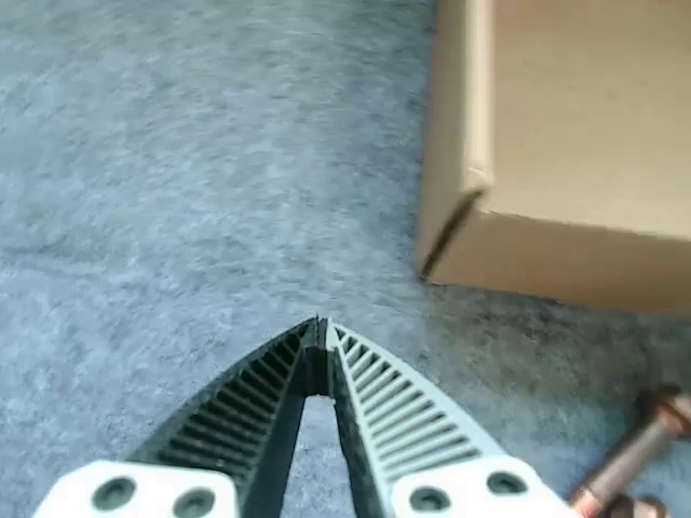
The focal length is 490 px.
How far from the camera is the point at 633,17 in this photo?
0.231 meters

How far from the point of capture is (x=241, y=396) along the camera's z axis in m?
0.099

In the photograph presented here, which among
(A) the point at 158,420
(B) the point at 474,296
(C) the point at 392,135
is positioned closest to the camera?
(A) the point at 158,420

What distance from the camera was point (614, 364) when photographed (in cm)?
16.9

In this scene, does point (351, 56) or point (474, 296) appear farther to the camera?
point (351, 56)

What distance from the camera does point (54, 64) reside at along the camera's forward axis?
0.208m

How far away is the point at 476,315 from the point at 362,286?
0.042 meters

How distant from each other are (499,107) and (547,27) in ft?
0.180

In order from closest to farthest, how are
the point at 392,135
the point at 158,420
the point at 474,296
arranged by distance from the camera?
the point at 158,420, the point at 474,296, the point at 392,135

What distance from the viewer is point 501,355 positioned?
0.553ft

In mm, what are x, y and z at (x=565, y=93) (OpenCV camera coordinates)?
(94, -71, 210)

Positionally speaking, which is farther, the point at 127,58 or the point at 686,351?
the point at 127,58

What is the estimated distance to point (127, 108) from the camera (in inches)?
7.91

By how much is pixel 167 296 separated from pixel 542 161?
0.502ft

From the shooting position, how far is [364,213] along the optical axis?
18.7 cm

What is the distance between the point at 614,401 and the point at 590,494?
3.3cm

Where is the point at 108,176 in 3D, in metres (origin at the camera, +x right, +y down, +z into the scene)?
(-0.092, -0.032, 0.189)

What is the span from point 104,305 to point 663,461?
19.4 cm

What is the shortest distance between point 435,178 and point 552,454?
3.81 inches

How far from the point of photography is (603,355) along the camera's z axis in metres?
0.170

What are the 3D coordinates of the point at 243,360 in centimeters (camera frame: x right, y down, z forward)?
(-2.3, 2.3, 11.0)

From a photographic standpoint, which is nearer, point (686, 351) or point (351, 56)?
point (686, 351)

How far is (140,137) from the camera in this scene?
0.196 metres
